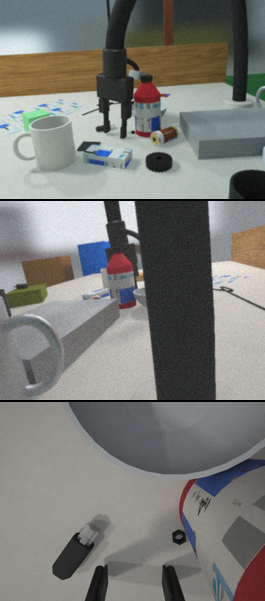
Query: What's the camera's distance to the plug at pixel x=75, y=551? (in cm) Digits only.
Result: 13.7
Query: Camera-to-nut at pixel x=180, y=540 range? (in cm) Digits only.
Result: 13.8
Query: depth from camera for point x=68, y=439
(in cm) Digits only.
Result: 13.0
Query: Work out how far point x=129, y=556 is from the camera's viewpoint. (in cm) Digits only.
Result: 14.9
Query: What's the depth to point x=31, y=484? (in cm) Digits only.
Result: 14.2
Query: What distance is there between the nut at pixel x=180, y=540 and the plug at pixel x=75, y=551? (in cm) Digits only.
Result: 8.1
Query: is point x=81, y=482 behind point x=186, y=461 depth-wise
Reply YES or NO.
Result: YES
